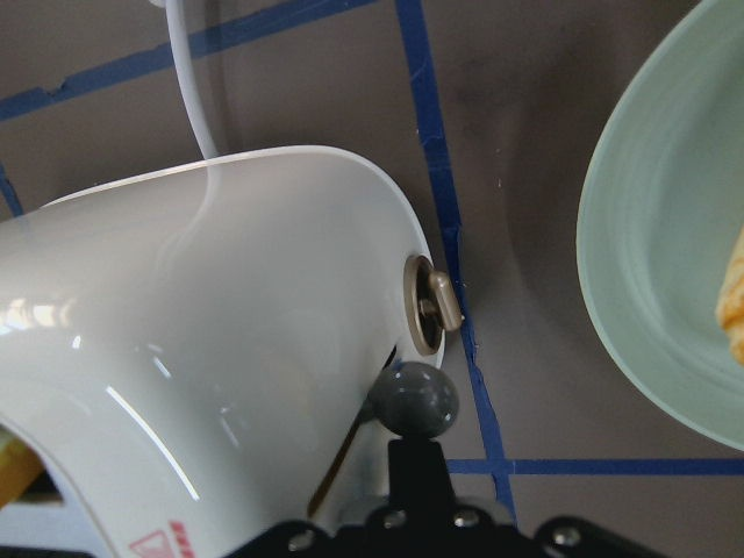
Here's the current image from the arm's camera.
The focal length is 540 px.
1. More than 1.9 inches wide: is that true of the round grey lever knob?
nope
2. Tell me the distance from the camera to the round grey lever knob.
6.2 inches
